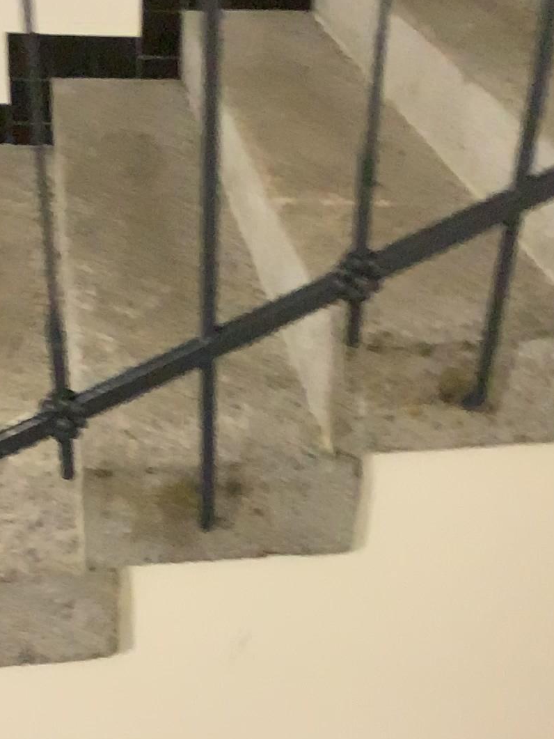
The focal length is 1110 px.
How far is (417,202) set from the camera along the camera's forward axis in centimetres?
161

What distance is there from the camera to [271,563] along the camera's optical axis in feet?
4.64

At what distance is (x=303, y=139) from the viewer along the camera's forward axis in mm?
1852

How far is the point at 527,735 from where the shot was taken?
170cm

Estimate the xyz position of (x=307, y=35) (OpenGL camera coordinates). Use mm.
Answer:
(64, 698, -2352)

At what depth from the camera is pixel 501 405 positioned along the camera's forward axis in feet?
4.32

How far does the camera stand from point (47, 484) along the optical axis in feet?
4.77

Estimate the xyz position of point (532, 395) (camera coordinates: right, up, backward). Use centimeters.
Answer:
(30, -3, -132)

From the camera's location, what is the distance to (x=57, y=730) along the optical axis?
1.51 m

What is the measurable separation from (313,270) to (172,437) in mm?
357

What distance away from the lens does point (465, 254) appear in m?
1.31

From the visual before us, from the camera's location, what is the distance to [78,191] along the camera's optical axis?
2.02m

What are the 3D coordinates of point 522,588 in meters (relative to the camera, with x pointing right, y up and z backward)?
(0.34, -0.30, -1.53)

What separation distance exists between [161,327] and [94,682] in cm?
50
